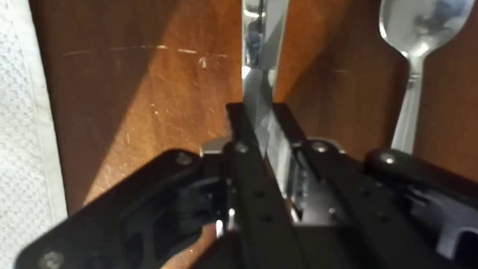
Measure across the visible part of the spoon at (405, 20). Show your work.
Real size ≈ 3.0 cm
Edges: (379, 10), (451, 39)
Size in pixels = √((451 − 379)² + (39 − 10)²) = 78 px
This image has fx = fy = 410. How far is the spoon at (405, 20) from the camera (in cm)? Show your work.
Distance from the camera = focal length × real size ÷ size in pixels = 410 × 3.0 ÷ 78 = 15.8 cm
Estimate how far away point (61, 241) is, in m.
0.087
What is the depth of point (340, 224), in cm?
9.5
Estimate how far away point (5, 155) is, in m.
0.201
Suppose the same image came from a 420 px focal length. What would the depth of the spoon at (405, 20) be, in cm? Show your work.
Distance from the camera = focal length × real size ÷ size in pixels = 420 × 3.0 ÷ 78 = 16.2 cm
